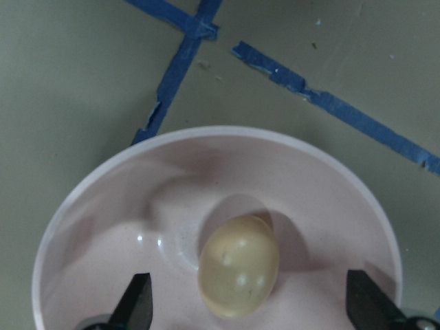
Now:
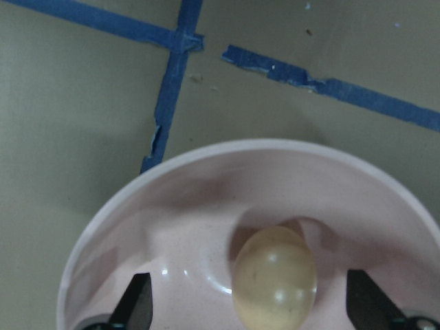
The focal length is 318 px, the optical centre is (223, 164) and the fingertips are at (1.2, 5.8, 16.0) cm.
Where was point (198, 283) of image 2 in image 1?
[166, 258]
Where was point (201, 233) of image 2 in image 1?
[179, 211]
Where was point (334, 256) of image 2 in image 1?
[296, 252]
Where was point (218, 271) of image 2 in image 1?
[188, 249]
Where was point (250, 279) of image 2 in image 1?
[219, 258]
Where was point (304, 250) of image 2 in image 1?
[272, 241]
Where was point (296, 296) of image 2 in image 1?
[258, 281]
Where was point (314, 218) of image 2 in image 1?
[285, 215]
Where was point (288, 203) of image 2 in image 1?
[265, 196]
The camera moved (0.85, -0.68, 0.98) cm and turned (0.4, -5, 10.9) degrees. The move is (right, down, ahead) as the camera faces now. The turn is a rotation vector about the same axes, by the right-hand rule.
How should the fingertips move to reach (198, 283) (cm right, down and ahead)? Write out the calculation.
Match in image 1: (166, 258)
Lens distortion: small
Corrected for the turn = (166, 258) rotated by (-0.4, 5, -10.9) degrees = (213, 266)
Shift in y = 266 - 283 = -17 px
Pixels from centre = 266 - 164 = 102 px
Depth = (focal length * move down - pixels from centre * move ahead) / shift = (318 * (-0.68) - 102 * 0.98) / (-17) = (-216.24 - 99.96) / (-17) = -316.2 / (-17) = 18.6 cm
Right of the camera = (x - centre x) * depth / focal length = (198 - 223) * 18.6 / 318 = -1.5 cm
Down from the camera = (y - centre y) * depth / focal length = (283 - 164) * 18.6 / 318 = 7.0 cm
From the fingertips = (right, down, depth) - fingertips = (-1.5, 7.0, 18.6) - (1.2, 5.8, 16.0) = (-2.7, 1.2, 2.6) cm
Between the fingers? no
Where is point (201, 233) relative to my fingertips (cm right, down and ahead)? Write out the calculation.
Match in image 1: (179, 211)
Lens distortion: small
Corrected for the turn = (179, 211) rotated by (-0.4, 5, -10.9) degrees = (217, 218)
Shift in x = 217 - 201 = 16 px
Pixels from centre = 217 - 223 = -6 px
Depth = (focal length * move right - pixels from centre * move ahead) / shift = (318 * 0.85 - (-6) * 0.98) / 16 = (270.3 - (-5.88)) / 16 = 276.18 / 16 = 17.3 cm
Right of the camera = (x - centre x) * depth / focal length = (201 - 223) * 17.3 / 318 = -1.2 cm
Down from the camera = (y - centre y) * depth / focal length = (233 - 164) * 17.3 / 318 = 3.8 cm
From the fingertips = (right, down, depth) - fingertips = (-1.2, 3.8, 17.3) - (1.2, 5.8, 16.0) = (-2.4, -2.0, 1.3) cm
Between the fingers? no
